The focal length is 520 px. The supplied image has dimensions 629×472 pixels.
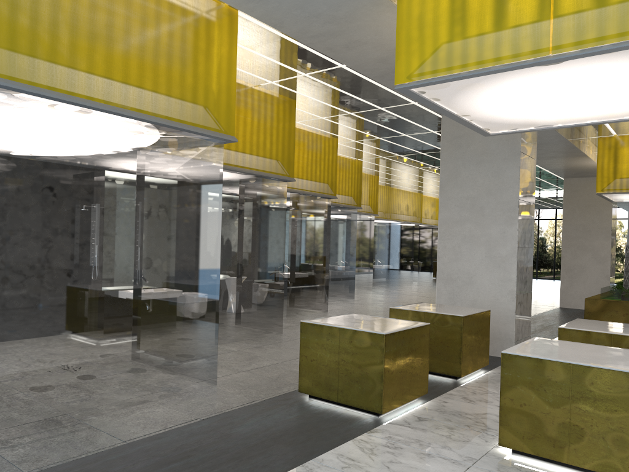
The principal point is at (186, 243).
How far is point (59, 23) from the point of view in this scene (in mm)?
6058

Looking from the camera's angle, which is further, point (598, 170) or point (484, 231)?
point (598, 170)

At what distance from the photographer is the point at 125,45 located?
673cm

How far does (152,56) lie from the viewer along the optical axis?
7055 mm

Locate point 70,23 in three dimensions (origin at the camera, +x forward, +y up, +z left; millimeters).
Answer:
(6160, 2595, 1356)

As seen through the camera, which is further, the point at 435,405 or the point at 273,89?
the point at 273,89

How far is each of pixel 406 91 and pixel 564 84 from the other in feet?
5.37

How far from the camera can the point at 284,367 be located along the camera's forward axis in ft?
31.7

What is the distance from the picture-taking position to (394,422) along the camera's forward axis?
6.80 metres

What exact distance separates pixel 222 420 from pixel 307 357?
67.0 inches

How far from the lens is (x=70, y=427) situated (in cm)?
626

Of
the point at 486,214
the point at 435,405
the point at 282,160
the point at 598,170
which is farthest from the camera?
the point at 598,170

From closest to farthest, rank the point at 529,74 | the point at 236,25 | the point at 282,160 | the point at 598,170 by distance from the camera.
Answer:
1. the point at 529,74
2. the point at 236,25
3. the point at 282,160
4. the point at 598,170

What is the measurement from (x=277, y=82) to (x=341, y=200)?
10.4 m

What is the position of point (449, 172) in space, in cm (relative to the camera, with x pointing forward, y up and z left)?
(1201, 164, -601)

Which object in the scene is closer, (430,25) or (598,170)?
(430,25)

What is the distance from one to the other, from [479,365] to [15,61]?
30.1ft

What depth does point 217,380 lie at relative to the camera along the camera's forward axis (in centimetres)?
857

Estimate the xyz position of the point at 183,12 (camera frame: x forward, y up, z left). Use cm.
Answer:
(744, 328, 3)

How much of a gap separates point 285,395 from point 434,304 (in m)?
4.51

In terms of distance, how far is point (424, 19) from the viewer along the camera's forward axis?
5914 mm

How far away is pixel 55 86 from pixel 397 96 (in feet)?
31.1

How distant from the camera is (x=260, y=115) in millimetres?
12220
